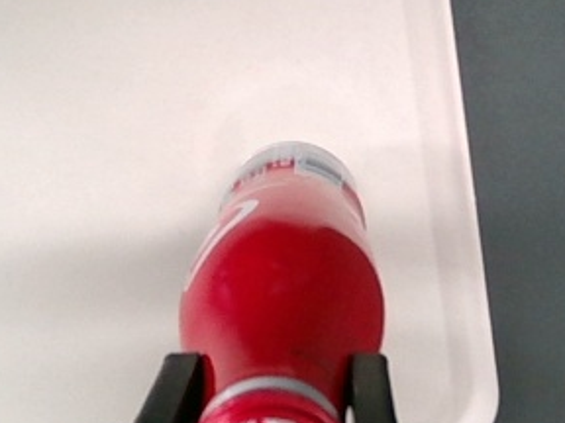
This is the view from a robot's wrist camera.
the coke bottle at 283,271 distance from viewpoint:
6.9 inches
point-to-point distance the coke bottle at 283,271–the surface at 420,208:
6.5 inches
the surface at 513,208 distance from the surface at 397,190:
2.0 inches
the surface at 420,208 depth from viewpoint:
12.9 inches
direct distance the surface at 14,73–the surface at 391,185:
6.7 inches
